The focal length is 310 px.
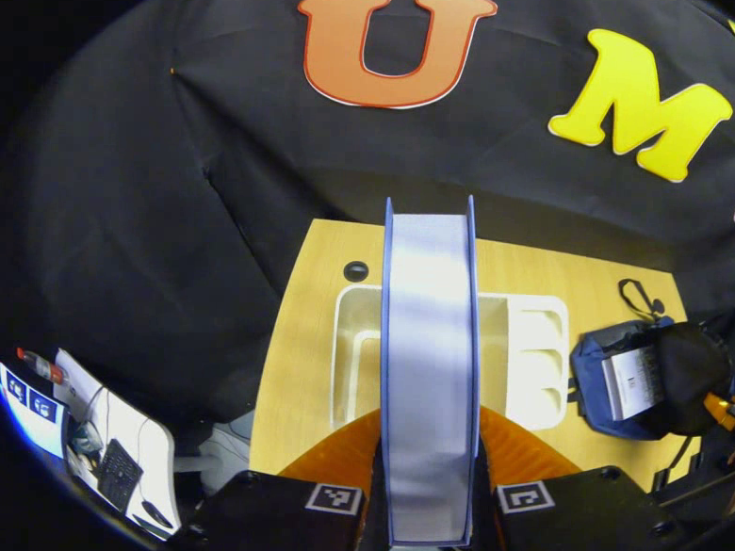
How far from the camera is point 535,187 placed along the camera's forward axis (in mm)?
484

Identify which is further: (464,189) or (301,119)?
(464,189)

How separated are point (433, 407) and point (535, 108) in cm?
48.1

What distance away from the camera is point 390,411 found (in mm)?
105

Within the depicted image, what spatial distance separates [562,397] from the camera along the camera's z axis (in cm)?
33.4

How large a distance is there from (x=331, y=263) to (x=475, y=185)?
35.7cm

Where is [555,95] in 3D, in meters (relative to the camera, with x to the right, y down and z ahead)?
(0.258, -0.318, 0.310)

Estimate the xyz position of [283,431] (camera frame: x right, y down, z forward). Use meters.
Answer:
(-0.169, 0.311, 0.463)

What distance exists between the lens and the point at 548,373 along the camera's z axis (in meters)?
0.354

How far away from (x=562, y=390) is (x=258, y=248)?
81.0cm

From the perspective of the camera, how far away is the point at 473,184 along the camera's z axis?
520 millimetres

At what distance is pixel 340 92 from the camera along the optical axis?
0.388 metres

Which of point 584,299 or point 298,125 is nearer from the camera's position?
point 298,125

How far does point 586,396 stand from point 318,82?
0.787 m

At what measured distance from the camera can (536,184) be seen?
47.5cm

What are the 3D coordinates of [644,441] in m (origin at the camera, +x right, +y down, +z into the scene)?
(0.571, 0.420, 0.342)

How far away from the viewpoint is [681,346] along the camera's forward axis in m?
0.322

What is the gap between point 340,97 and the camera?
396 mm

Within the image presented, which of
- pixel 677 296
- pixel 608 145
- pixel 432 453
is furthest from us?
pixel 677 296

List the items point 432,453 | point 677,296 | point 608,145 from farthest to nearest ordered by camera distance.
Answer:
point 677,296, point 608,145, point 432,453

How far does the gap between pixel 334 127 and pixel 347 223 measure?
1.021 feet

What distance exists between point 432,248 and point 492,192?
48.9 cm

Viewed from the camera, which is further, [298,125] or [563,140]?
[298,125]
